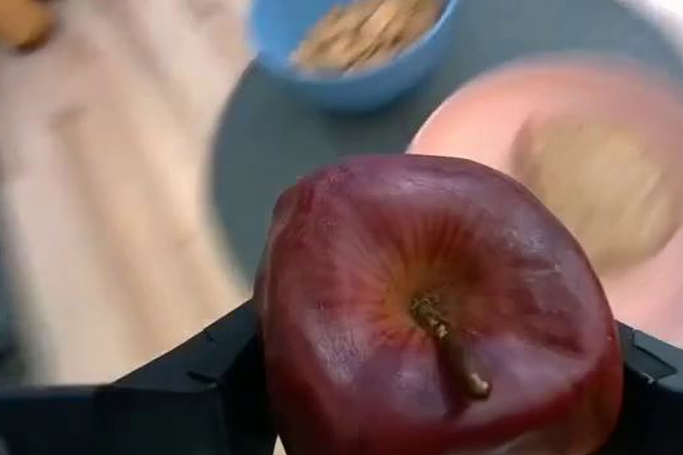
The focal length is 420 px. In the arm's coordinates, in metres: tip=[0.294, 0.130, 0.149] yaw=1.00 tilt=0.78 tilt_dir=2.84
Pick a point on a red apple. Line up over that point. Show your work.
Red apple: at (437, 303)
Where the gripper would land: (420, 301)
Error right in the picture: about 0.009 m
Error up in the picture: about -0.008 m
Picture right, in the arm's axes = (cos(yaw), sin(yaw)) = (cos(1.00), sin(1.00)) = (0.540, 0.841)
Picture up, in the arm's axes = (-sin(yaw), cos(yaw)) = (-0.841, 0.540)
Move = error right * picture right + error up * picture up = 0.009 * (0.540, 0.841) + (-0.008) * (-0.841, 0.540) = (0.012, 0.003) m
New position = tip + move = (0.294, 0.130) + (0.012, 0.003) = (0.306, 0.133) m
Distance to move = sqrt(0.012^2 + 0.003^2) = 0.012 m
Already lined up (within 0.02 m)? 0.012 < 0.02, so yes
